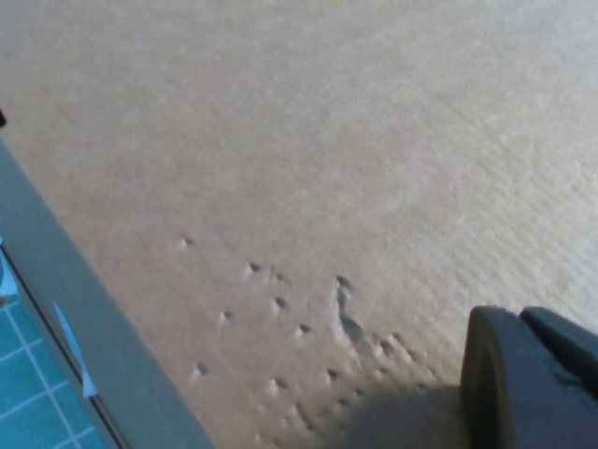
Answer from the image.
How much farther from the viewer is the spot at (519, 61) than the spot at (330, 394)?
3 inches
Let me check the distance from the spot at (519, 61) to the spot at (330, 394).
6 inches
Can you estimate how far the spot at (21, 436) is from the spot at (497, 75)?
14 inches
